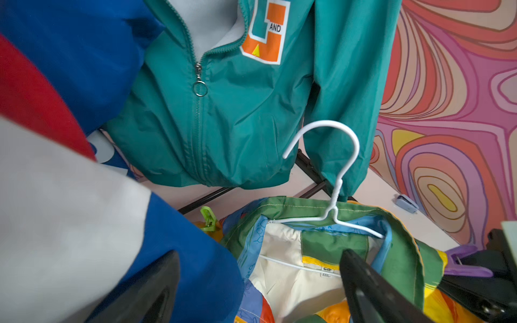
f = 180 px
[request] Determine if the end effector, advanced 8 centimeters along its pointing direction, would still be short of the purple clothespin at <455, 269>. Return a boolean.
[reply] False
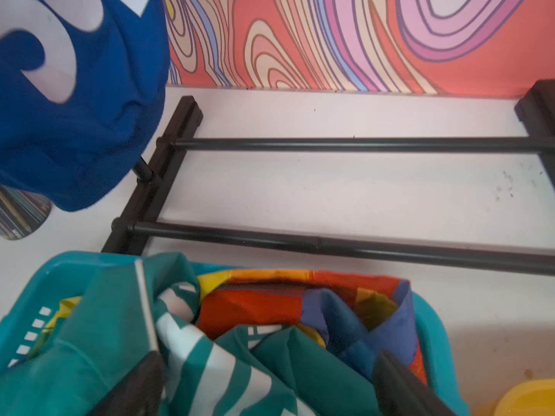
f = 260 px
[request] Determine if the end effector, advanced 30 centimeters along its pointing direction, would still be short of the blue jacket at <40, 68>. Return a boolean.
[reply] False
